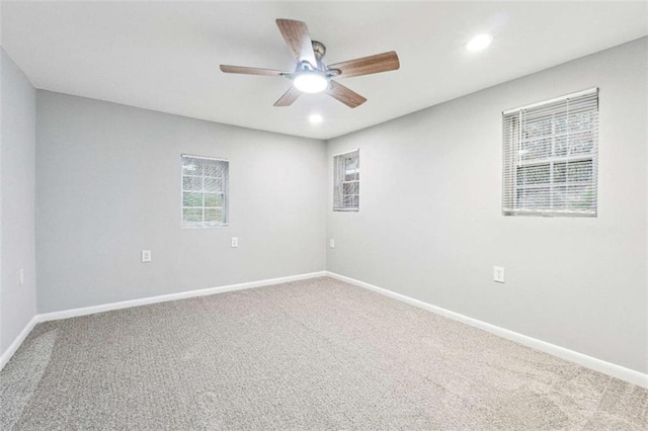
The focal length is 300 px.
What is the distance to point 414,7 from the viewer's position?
1.72m

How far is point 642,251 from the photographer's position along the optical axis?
2.00 metres

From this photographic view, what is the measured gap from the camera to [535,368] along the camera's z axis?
2.18m

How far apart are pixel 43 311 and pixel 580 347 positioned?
477 centimetres

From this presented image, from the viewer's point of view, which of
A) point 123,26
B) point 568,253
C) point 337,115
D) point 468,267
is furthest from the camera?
point 337,115

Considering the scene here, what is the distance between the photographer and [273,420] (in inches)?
64.7

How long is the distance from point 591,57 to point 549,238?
137 cm

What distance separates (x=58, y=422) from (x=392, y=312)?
2.78 m

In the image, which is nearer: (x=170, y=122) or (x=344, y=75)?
(x=344, y=75)

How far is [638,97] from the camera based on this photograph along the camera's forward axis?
200 centimetres

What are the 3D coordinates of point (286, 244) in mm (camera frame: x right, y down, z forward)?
(-585, 445, 4652)

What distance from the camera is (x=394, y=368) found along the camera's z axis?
2.17 meters

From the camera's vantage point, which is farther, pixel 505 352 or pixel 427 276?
pixel 427 276

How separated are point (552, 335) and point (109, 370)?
3334mm

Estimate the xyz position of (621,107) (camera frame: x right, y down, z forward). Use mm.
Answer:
(2040, -740, 2072)

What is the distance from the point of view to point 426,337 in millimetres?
2697

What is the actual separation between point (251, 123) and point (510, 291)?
11.5ft

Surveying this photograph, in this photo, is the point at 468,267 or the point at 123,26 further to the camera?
the point at 468,267

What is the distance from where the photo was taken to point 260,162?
4.39 metres

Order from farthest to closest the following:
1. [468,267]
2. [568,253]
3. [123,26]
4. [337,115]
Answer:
1. [337,115]
2. [468,267]
3. [568,253]
4. [123,26]

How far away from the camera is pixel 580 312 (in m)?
2.27

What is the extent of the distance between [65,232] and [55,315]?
0.84 meters

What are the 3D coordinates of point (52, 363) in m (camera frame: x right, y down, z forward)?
(-1.96, 1.07, 2.18)
